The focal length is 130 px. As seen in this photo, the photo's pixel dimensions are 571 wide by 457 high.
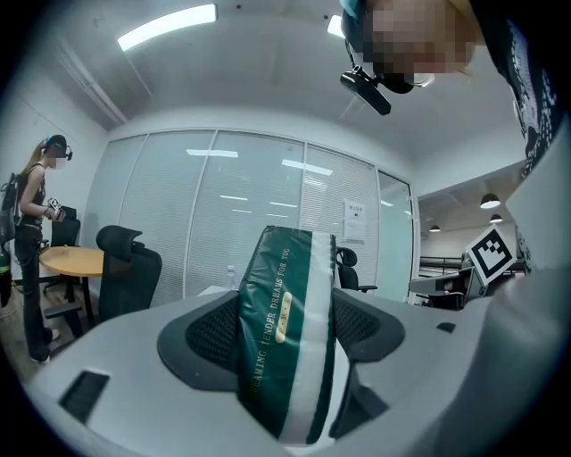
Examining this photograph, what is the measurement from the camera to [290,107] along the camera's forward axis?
1561mm

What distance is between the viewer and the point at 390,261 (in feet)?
5.188

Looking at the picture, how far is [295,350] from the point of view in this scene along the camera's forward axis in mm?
63

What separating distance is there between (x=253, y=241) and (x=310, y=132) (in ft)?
5.137

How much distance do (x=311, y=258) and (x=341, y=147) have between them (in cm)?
203.5

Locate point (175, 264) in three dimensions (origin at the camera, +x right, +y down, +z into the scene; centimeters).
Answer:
(-107.8, 36.8, 110.6)

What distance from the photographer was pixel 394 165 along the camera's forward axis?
1.772 meters

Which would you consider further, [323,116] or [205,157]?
[323,116]

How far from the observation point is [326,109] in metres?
1.654

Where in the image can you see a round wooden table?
(76,261)

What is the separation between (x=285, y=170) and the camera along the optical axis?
55.69 inches

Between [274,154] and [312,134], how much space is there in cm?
65.6

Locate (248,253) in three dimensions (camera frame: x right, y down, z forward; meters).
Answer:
(-0.333, 0.249, 1.244)

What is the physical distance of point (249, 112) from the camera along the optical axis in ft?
4.760

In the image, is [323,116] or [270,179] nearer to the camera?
[270,179]

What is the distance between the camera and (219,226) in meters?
1.229

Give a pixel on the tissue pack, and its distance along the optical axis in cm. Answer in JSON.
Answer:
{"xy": [287, 335], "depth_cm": 6.8}

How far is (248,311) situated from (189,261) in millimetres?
1411

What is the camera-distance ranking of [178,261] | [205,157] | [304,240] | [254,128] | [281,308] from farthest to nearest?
[254,128] > [205,157] > [178,261] > [304,240] > [281,308]
